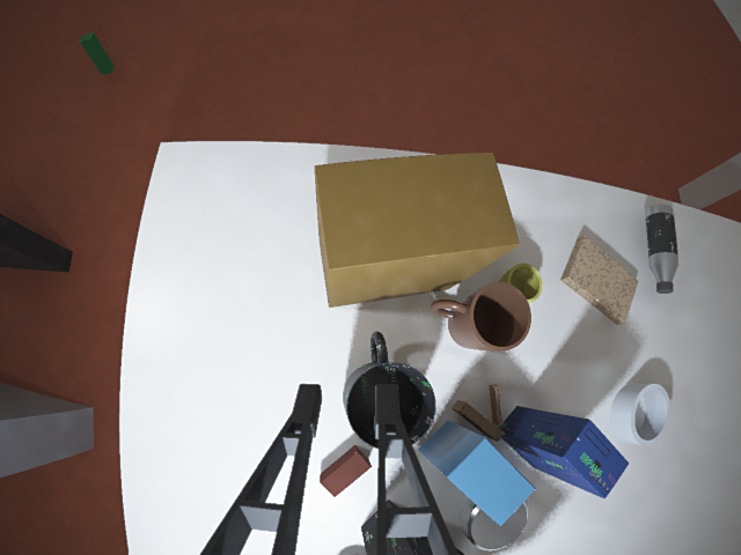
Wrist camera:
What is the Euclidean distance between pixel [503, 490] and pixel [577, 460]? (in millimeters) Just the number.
77

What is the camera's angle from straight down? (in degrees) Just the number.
14

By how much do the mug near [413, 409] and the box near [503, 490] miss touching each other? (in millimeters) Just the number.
40

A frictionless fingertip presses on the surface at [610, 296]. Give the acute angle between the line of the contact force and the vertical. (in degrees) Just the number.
0

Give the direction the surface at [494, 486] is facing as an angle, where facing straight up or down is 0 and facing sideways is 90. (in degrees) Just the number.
0

